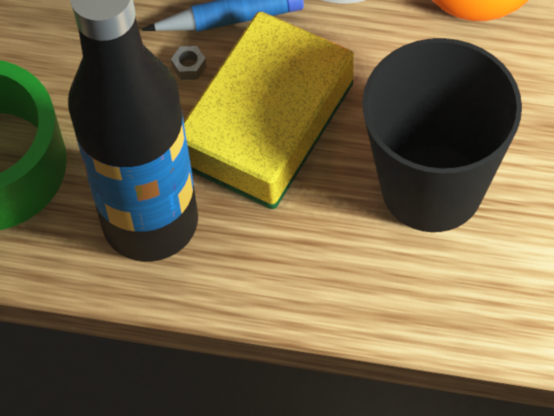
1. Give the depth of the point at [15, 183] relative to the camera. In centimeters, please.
92.0
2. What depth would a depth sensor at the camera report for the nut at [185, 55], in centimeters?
100.8
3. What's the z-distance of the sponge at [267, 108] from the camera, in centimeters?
95.1
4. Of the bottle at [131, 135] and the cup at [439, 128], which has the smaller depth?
bottle
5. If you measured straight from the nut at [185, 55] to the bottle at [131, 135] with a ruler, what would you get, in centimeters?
20.0
